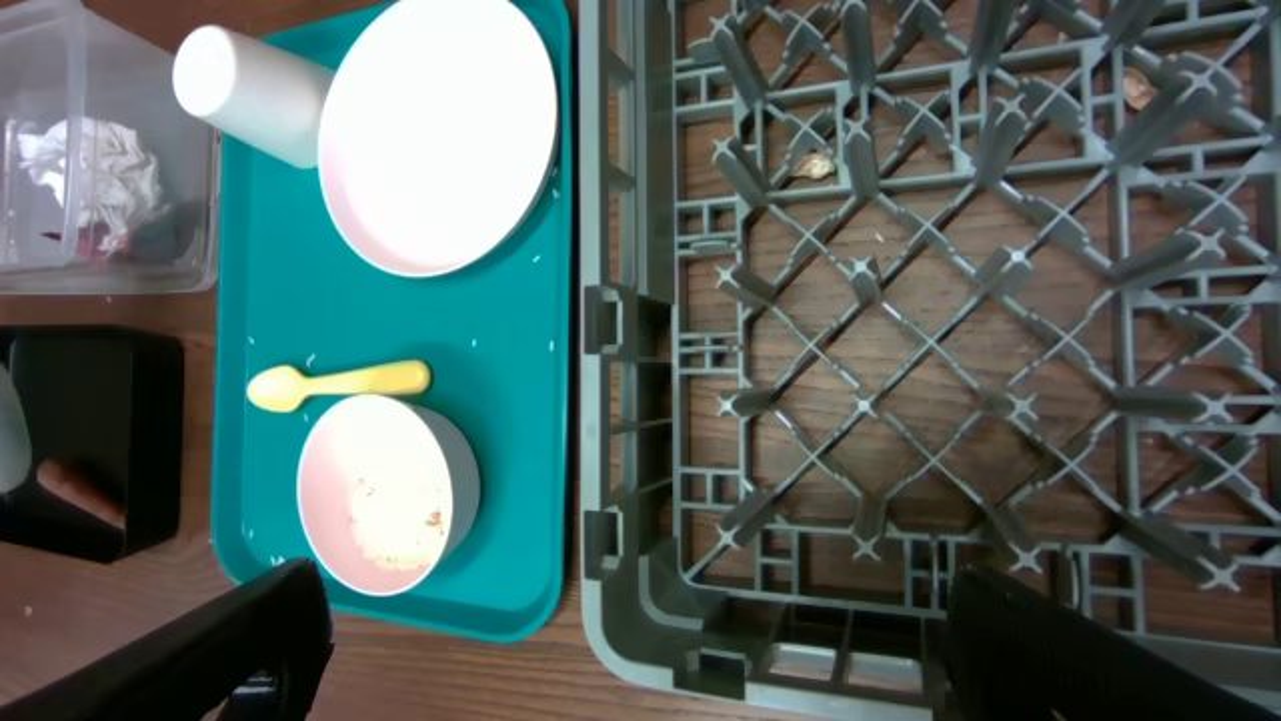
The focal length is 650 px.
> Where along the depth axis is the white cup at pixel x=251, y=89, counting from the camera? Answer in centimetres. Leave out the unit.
40.0
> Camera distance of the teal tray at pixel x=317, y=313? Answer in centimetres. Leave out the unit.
46.9
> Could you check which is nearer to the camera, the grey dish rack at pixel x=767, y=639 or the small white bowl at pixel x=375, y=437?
grey dish rack
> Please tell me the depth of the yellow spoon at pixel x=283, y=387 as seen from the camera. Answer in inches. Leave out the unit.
18.1
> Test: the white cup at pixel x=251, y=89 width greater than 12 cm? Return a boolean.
false
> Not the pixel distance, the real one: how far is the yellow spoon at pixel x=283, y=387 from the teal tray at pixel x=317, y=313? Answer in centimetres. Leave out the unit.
5.8
